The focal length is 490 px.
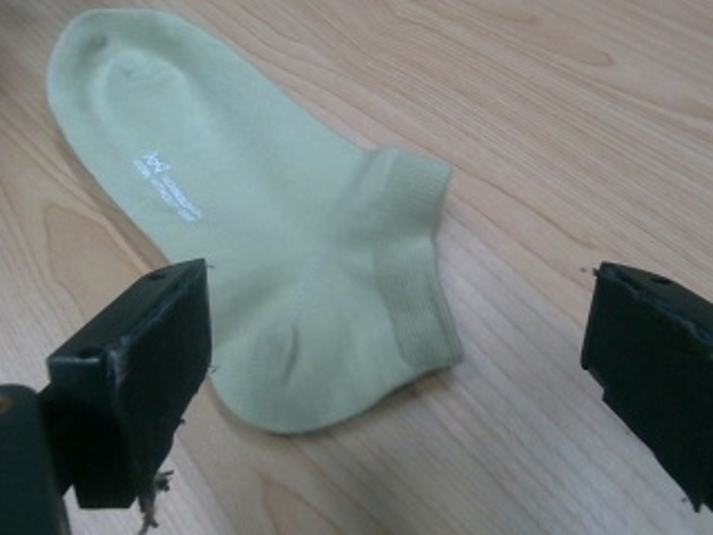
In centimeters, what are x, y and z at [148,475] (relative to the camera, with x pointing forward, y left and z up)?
(7.1, 3.1, -3.1)

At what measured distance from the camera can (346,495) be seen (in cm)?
12.8

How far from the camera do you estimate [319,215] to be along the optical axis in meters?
0.162

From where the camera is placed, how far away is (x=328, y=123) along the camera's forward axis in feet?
0.650

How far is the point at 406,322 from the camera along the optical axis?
141 millimetres

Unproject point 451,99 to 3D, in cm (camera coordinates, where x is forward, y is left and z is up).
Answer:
(20.7, -4.0, 7.2)

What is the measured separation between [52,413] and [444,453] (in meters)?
0.101

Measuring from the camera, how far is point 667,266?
0.166 meters

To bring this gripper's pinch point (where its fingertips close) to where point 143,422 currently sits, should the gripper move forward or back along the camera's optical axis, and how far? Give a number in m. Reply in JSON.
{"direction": "back", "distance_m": 0.043}

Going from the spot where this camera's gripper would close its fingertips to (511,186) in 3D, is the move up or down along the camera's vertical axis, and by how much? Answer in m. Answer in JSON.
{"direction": "up", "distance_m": 0.037}

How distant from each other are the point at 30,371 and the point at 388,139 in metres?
0.148

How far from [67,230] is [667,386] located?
0.181 meters

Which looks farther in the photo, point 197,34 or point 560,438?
point 197,34

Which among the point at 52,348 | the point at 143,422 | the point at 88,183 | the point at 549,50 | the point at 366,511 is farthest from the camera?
the point at 549,50

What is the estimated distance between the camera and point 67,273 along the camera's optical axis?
0.162 meters

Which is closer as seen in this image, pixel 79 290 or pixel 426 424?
pixel 426 424

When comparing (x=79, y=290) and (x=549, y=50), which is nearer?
(x=79, y=290)

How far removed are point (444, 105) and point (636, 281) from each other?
0.141 m

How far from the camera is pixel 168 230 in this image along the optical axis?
0.521ft

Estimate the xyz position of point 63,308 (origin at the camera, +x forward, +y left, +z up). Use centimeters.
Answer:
(15.5, 9.5, -1.3)

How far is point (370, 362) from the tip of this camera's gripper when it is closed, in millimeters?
36

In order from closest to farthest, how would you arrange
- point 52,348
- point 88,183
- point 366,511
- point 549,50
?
point 366,511
point 52,348
point 88,183
point 549,50

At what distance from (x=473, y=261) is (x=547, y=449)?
0.204ft

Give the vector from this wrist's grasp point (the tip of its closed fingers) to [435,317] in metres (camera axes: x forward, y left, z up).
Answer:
(0.026, -0.015, -0.008)

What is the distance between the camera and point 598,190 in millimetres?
182

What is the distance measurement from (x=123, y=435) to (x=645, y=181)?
193mm

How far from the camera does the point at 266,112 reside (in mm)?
184
